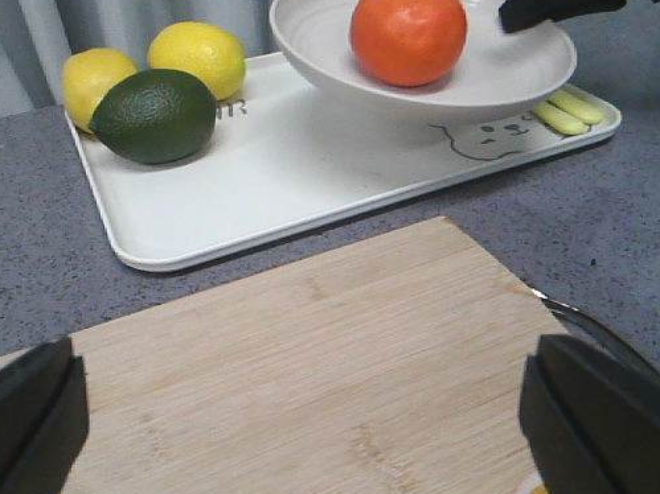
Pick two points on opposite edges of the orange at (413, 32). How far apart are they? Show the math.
Physical size ≈ 7.2 cm
Endpoints: (357, 4), (460, 55)
Size in the image = √((460 − 357)² + (55 − 4)²) = 115 px
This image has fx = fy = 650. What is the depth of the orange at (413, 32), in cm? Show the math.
Distance from the camera = focal length × physical size ÷ size in the image = 650 × 7.2 ÷ 115 = 40.7 cm
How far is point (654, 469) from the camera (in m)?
0.073
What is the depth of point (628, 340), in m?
0.312
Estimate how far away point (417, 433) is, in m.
0.261
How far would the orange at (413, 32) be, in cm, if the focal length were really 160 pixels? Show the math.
Distance from the camera = focal length × physical size ÷ size in the image = 160 × 7.2 ÷ 115 = 10.0 cm
